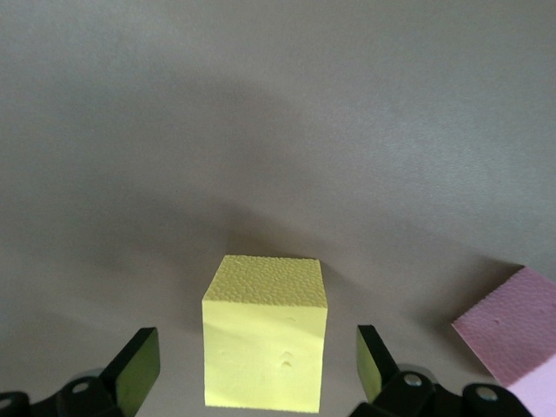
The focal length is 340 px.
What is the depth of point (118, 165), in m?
0.204
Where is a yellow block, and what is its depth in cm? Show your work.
Pixel: (265, 307)
Edges: (203, 328), (323, 336)
Size in pixels = √((323 − 203)² + (336 − 328)²) = 120 px
Actual size ≈ 5.9 cm
Distance from the camera = focal length × actual size ÷ size in pixels = 340 × 5.9 ÷ 120 = 16.7 cm
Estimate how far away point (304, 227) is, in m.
0.211
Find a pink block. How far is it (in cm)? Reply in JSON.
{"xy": [508, 329], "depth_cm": 19.1}
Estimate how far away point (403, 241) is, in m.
0.212
